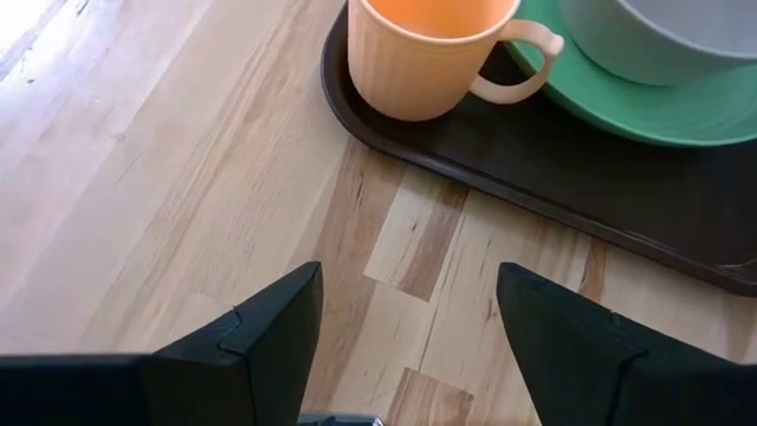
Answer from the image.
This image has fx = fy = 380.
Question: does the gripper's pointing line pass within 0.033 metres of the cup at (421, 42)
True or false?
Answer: false

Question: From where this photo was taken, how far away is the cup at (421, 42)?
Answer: 0.178 metres

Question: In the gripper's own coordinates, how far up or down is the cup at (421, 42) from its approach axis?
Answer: 0.071 metres up

